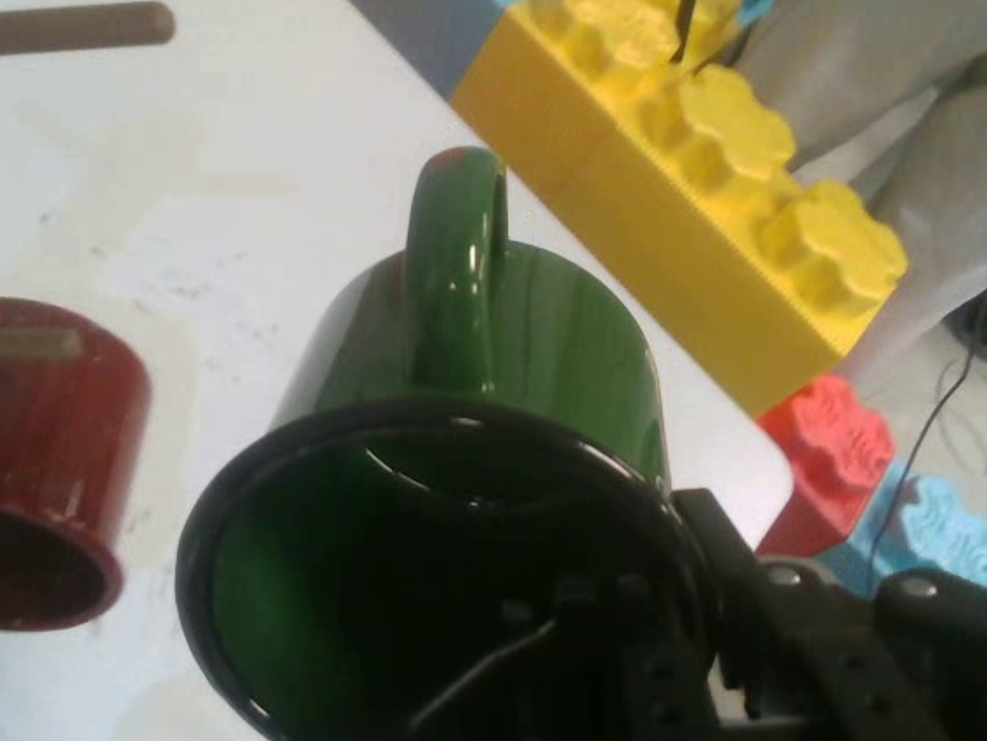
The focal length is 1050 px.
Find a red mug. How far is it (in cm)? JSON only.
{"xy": [35, 455], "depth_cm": 34.9}
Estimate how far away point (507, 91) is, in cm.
99.4
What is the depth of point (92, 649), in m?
0.445
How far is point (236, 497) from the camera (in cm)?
15.7
